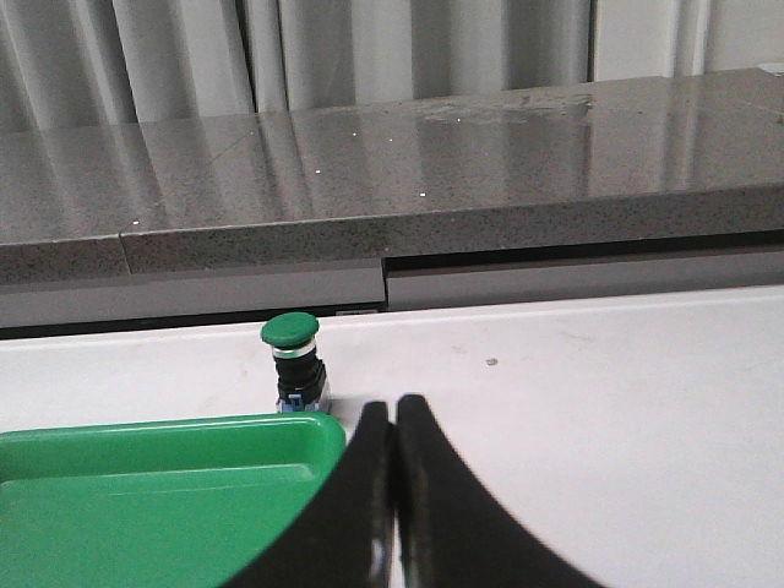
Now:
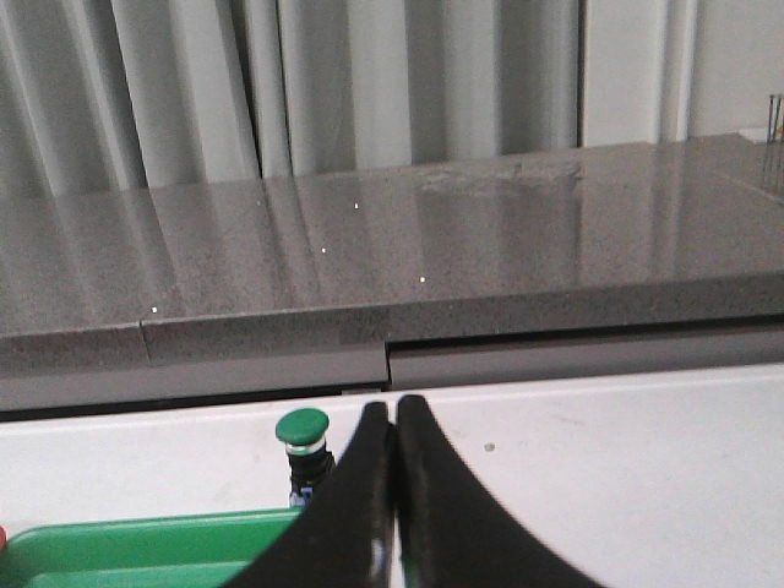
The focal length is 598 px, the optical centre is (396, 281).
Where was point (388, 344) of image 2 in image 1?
[386, 262]
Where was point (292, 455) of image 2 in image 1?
[279, 358]
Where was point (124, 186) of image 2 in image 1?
[113, 122]
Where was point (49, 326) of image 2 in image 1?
[24, 237]
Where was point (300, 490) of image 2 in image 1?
[288, 396]
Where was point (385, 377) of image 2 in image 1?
[382, 298]
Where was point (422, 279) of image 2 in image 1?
[422, 194]
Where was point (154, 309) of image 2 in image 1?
[136, 222]
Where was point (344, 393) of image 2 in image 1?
[339, 314]
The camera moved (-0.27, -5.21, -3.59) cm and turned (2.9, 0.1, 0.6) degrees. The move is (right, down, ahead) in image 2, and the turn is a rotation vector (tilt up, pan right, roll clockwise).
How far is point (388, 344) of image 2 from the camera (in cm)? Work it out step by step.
Match in image 1: (386, 262)
Lens distortion: small
Corrected for the turn = (386, 262) rotated by (-2.9, -0.1, -0.6) degrees = (385, 292)
Shift in y = 292 - 344 = -52 px
Pixels from centre = 292 - 281 = 11 px
Depth = (focal length · move down - pixels from centre · move ahead) / shift = (598 · (-5.21) - 11 · (-3.59)) / (-52) = (-3115.58 - (-39.49)) / (-52) = -3076.09 / (-52) = 59.2 cm
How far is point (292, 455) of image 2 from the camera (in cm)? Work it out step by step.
Match in image 1: (279, 358)
Lens distortion: small
Corrected for the turn = (279, 358) rotated by (-2.9, -0.1, -0.6) degrees = (278, 390)
Shift in y = 390 - 455 = -65 px
Pixels from centre = 390 - 281 = 109 px
Depth = (focal length · move down - pixels from centre · move ahead) / shift = (598 · (-5.21) - 109 · (-3.59)) / (-65) = (-3115.58 - (-391.31)) / (-65) = -2724.27 / (-65) = 41.9 cm
